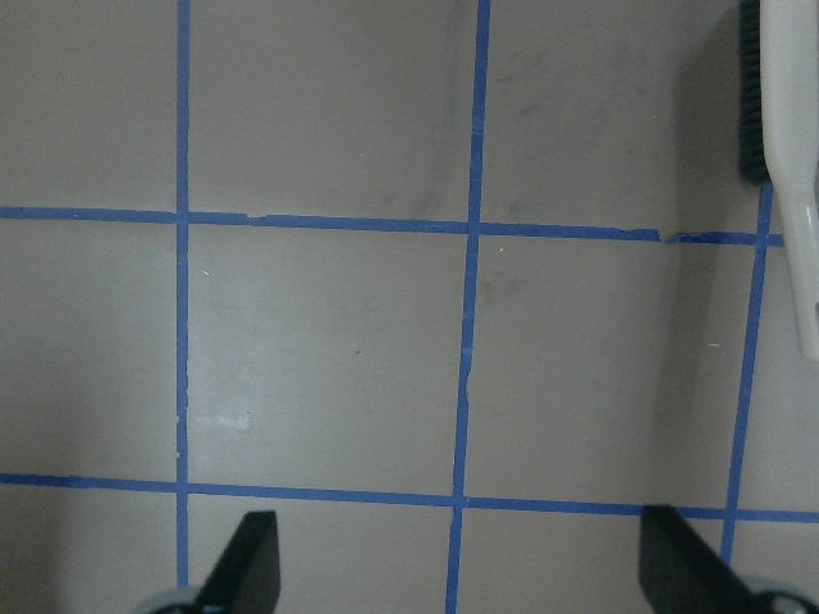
> How much do the fingers need to go left or right to get in line with the brush handle?
Maybe 254mm right.
> Would the hand remain short of the brush handle following a 700mm forward move along its axis? Answer yes or no.
No
